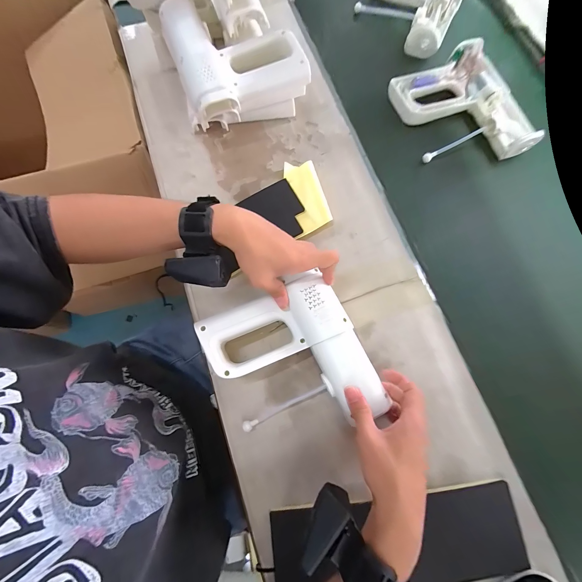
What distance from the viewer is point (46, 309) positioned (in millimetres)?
322

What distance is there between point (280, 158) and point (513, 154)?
1.308ft

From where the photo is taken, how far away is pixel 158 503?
27.7cm

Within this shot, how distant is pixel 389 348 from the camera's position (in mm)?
387

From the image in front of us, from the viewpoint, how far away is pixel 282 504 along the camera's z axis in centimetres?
34.8

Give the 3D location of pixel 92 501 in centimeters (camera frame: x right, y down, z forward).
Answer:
(-16.1, 17.1, 22.3)

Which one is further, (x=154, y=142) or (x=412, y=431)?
(x=154, y=142)

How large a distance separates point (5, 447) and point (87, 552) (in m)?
0.095

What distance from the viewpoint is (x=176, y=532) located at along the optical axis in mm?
312

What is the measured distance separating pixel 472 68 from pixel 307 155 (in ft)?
1.144

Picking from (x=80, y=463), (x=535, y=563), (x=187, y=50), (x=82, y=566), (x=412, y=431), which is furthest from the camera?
(x=187, y=50)

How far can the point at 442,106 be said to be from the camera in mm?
475

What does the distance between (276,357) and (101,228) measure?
24.3cm

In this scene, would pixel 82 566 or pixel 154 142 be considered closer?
pixel 82 566

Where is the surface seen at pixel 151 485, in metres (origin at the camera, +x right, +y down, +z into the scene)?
(-0.148, 0.206, 0.291)

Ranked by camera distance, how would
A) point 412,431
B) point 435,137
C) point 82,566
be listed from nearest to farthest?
point 82,566
point 412,431
point 435,137

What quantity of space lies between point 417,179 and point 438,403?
369mm

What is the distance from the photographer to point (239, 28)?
437 millimetres

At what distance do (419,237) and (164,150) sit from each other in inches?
19.67

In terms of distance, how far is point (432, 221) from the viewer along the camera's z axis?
51.9 centimetres

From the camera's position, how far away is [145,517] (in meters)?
0.256

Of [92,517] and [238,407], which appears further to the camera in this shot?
[238,407]

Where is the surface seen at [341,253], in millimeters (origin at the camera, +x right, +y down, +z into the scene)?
(78, -58, 419)
